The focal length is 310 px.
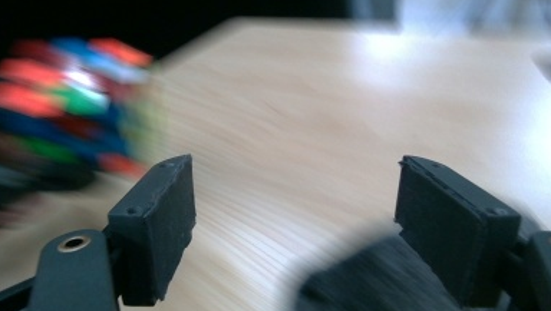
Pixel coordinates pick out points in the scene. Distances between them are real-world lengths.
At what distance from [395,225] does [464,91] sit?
0.18 meters

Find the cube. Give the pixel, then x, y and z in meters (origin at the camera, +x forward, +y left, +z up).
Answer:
[59, 92], at (0.149, 0.105, 0.031)

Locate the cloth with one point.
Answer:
(368, 285)

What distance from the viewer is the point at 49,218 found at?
30.6 centimetres

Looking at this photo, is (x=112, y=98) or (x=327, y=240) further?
(x=327, y=240)

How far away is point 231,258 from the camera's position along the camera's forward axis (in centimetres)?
22.8

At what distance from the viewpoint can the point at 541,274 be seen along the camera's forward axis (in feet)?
0.18

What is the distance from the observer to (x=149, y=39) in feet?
3.40

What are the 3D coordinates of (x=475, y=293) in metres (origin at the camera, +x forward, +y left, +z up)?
(0.072, -0.046, -0.032)

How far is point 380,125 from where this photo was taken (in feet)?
1.00

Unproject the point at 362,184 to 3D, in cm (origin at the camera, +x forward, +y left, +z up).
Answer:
(25.5, -7.0, -2.3)

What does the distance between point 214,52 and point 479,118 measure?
1.393ft

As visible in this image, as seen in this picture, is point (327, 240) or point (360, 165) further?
point (360, 165)

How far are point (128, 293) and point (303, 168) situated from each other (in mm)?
221

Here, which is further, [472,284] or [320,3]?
[320,3]

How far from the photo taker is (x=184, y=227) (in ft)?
0.29

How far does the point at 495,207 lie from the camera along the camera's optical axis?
0.225 feet

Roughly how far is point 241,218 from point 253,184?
3.8 centimetres

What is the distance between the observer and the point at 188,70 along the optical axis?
1.683 ft
